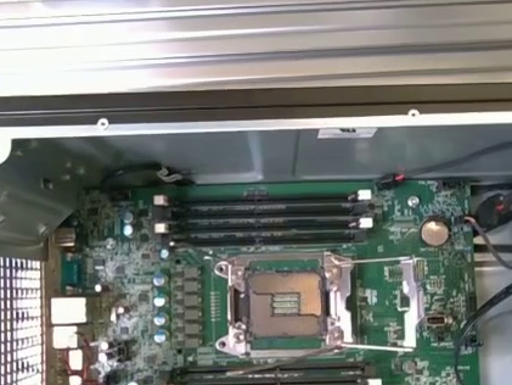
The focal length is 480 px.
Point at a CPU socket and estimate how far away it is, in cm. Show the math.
Location: (287, 300)
Edges: (228, 306), (347, 304)
Size in the image = sqrt((347 - 228)^2 + (306 - 304)^2) = 119 px
True size ≈ 8.8 cm
Distance from the camera = focal length * true size / size in the image = 480 * 8.8 / 119 = 35.5 cm
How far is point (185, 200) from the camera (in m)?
0.360
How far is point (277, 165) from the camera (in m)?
0.314
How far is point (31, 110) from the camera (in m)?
0.211
